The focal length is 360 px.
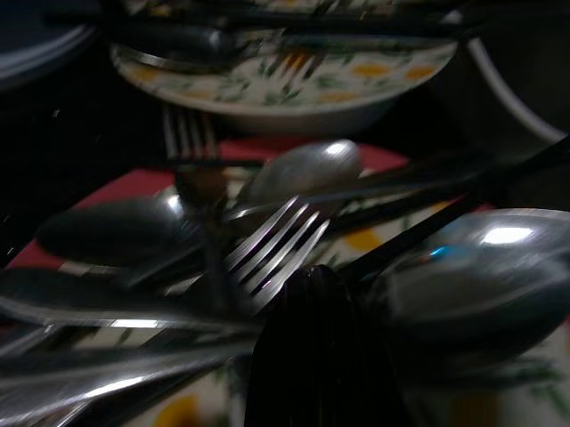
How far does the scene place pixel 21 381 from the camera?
0.290 feet

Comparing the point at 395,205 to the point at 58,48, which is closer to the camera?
the point at 395,205

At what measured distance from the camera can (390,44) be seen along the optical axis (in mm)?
195

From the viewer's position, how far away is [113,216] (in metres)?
0.151

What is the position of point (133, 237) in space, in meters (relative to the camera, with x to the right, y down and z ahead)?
(-0.064, 0.009, 0.147)

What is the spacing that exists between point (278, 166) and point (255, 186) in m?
0.016

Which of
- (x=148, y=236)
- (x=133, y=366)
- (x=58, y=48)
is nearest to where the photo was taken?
(x=133, y=366)

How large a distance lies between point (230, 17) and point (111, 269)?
5.91 inches

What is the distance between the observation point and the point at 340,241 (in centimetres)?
13.1

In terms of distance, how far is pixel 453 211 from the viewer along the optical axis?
0.391 feet

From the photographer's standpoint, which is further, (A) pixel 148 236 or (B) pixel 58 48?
(B) pixel 58 48

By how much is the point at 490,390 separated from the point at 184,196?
0.428 feet

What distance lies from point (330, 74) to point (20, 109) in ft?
0.765

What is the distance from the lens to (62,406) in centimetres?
8.6

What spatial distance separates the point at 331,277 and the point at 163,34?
165mm

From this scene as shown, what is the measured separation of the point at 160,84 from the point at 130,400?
134mm

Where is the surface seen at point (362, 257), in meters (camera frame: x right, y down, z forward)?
(0.022, 0.013, 0.112)

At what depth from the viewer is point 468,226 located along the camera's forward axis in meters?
0.114

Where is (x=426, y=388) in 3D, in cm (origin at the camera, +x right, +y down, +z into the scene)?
(3.5, 4.5, 9.4)

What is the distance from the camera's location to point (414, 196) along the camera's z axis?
0.156 metres

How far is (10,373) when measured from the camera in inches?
3.53

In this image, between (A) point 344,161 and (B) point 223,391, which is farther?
(A) point 344,161

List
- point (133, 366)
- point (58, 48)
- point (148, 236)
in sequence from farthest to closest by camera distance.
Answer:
point (58, 48) > point (148, 236) > point (133, 366)
